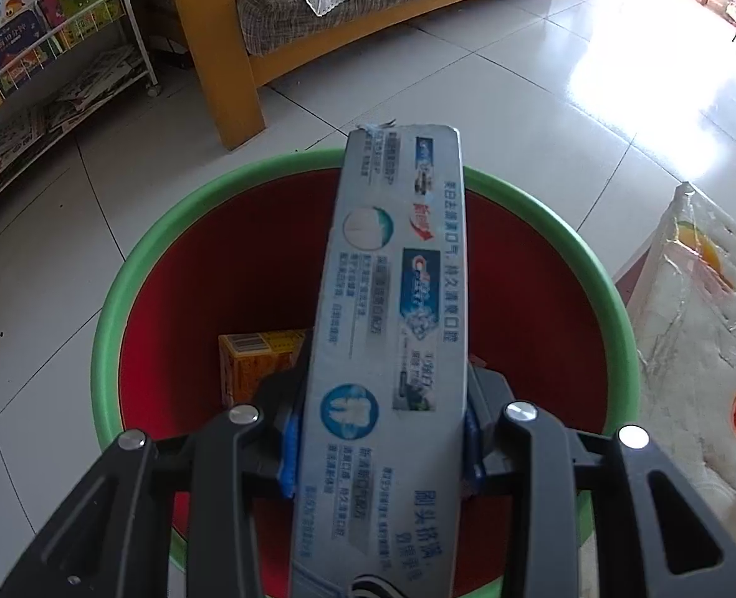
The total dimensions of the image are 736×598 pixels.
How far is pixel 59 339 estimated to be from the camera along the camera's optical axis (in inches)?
25.38

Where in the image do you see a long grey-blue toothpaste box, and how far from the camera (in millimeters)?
[392,352], 91 millimeters

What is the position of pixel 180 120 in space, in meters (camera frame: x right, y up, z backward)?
(-0.545, 0.488, -0.913)

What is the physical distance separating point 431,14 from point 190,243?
4.792 feet

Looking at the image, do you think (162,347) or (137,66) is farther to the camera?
(137,66)

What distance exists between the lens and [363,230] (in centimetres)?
10.2

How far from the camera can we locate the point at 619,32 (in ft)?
3.914

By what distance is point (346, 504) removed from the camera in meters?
0.079

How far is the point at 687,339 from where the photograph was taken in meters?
0.172

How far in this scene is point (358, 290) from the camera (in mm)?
97

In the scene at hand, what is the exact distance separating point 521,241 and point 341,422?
14.4cm

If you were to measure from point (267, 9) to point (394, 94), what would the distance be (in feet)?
1.437

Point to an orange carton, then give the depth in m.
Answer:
(255, 359), 0.227 m

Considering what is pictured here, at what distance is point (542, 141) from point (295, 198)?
0.856 meters

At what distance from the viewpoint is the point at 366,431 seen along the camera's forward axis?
8.5cm

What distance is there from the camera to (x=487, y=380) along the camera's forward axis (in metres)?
0.096

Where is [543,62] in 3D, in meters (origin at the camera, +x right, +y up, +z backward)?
(0.595, 0.778, -1.009)

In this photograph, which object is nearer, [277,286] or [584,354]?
[584,354]

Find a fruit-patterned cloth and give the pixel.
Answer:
(716, 303)

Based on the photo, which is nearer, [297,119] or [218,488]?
[218,488]
